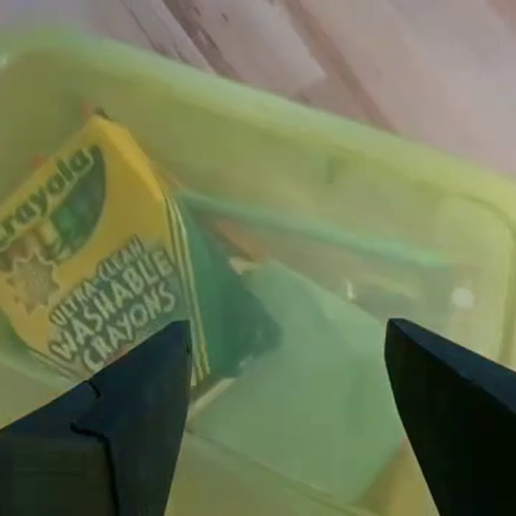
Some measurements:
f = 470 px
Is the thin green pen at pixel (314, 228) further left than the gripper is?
No.
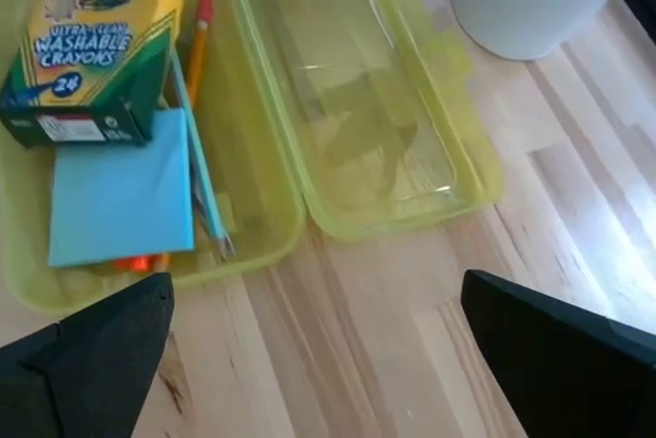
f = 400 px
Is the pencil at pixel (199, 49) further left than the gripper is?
Yes.
